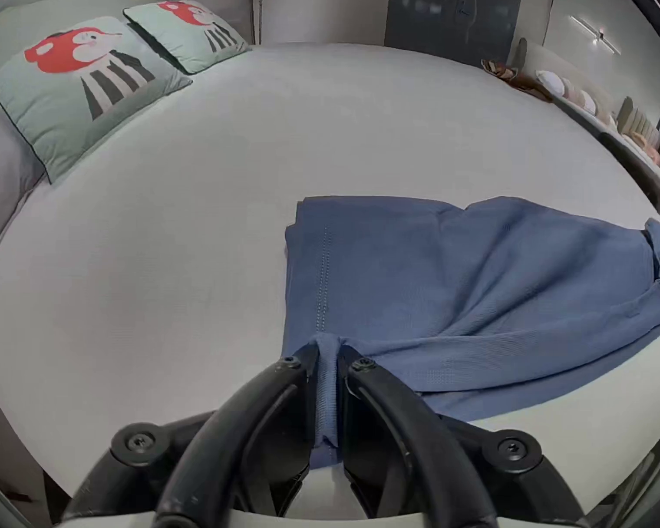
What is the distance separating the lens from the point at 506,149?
0.27 meters

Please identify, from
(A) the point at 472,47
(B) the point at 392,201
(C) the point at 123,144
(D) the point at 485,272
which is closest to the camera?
(D) the point at 485,272

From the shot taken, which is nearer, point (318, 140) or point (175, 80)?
point (318, 140)

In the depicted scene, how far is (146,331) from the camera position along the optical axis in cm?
12.9

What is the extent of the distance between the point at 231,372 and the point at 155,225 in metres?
0.14

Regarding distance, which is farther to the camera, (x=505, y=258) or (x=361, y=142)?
(x=361, y=142)

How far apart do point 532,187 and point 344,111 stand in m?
0.27

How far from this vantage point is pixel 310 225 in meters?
0.17

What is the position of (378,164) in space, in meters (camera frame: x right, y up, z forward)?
(0.047, 0.095, 0.223)

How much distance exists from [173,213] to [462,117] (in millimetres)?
426

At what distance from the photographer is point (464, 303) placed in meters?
0.14

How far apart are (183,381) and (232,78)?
60.5 centimetres

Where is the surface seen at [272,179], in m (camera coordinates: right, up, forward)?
(-0.052, 0.076, 0.210)

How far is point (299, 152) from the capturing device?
0.767ft

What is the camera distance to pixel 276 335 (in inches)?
5.31

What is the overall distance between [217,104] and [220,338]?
1.269ft

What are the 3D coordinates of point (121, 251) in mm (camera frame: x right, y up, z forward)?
(-177, 7, 161)

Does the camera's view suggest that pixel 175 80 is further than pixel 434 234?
Yes

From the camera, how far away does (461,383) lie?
0.367ft

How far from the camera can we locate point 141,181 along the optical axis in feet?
0.70

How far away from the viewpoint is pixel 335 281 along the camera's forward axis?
0.500 feet

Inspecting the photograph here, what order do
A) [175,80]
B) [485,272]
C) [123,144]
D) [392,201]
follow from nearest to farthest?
[485,272] → [392,201] → [123,144] → [175,80]

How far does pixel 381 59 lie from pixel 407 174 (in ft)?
2.23
